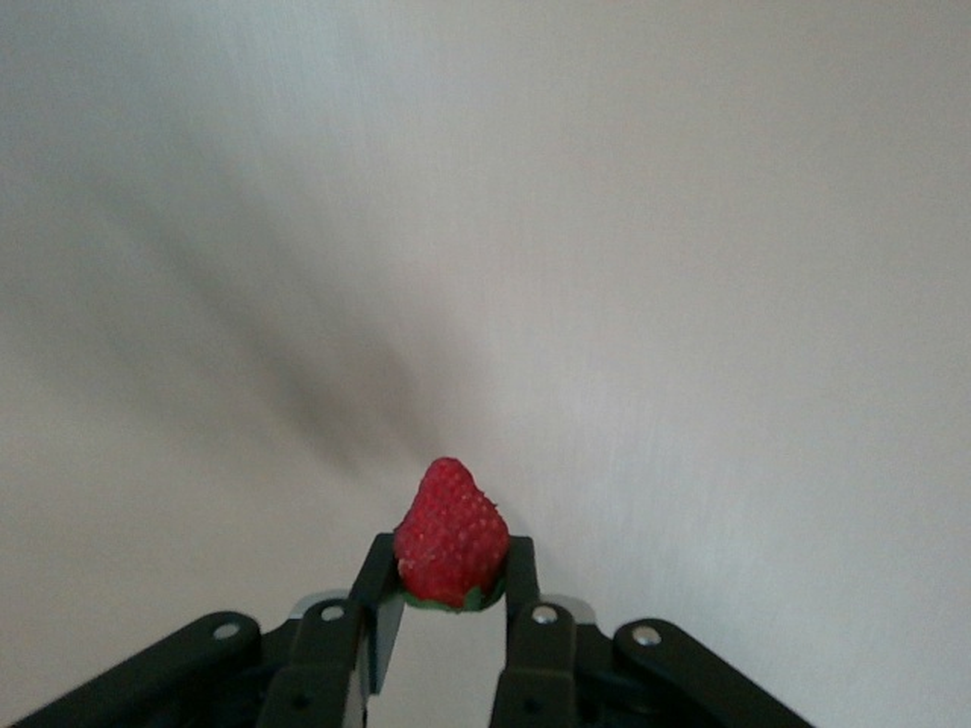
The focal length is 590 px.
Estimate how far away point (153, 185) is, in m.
0.191
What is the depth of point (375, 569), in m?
0.140
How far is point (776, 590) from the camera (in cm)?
23.3
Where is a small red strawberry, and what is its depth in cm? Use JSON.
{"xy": [452, 534], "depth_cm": 14.0}
